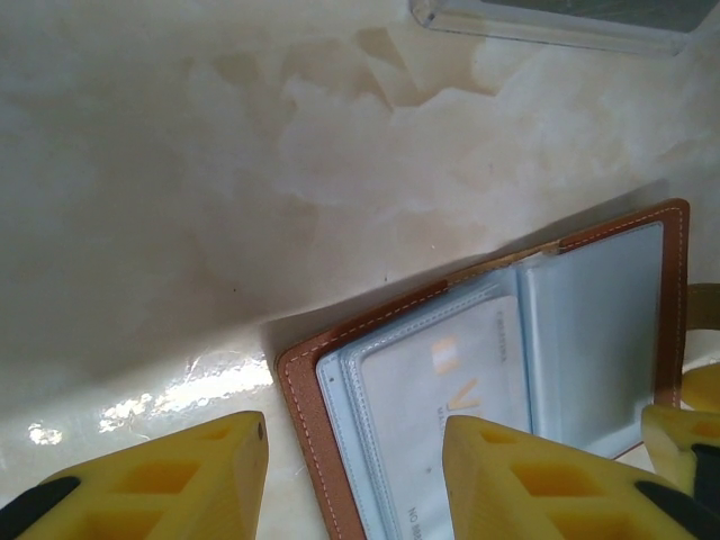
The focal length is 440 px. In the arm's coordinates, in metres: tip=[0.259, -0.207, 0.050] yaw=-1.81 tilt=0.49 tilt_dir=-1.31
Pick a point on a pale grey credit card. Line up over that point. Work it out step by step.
Pale grey credit card: pixel (450, 383)
Going straight down, the gripper lands at: (316, 384)
Error right in the image ≈ 0.040 m
Error up in the image ≈ -0.006 m
Image right, in the arm's axes = (cos(yaw), sin(yaw)) = (cos(-1.81), sin(-1.81)) = (-0.237, -0.972)
Image up, in the arm's axes = (-sin(yaw), cos(yaw)) = (0.972, -0.237)
Move = error right * image right + error up * image up = 0.040 * (-0.237, -0.972) + (-0.006) * (0.972, -0.237) = (-0.015, -0.037) m
Target = tip + move = (0.259, -0.207) + (-0.015, -0.037) = (0.244, -0.244) m
Distance to move = sqrt((-0.015)^2 + (-0.037)^2) = 0.040 m
Already lined up (within 0.02 m)? 0.040 >= 0.02, so no
